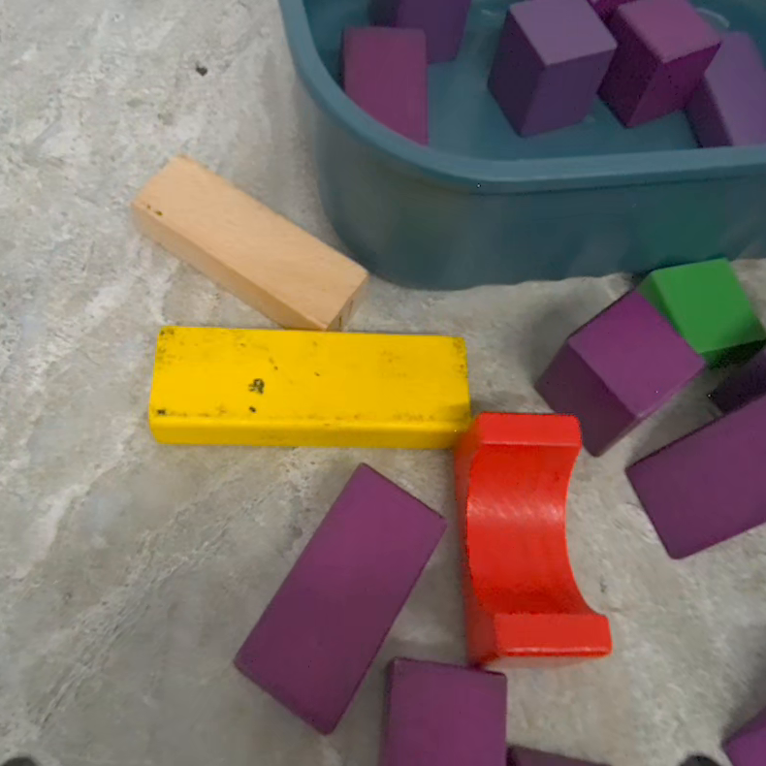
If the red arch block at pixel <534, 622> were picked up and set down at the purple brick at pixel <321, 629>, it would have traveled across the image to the left.
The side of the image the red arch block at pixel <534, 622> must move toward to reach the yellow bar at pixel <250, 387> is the left.
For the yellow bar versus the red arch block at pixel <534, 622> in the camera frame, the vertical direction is up.
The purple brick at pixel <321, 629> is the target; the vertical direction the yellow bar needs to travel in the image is down.
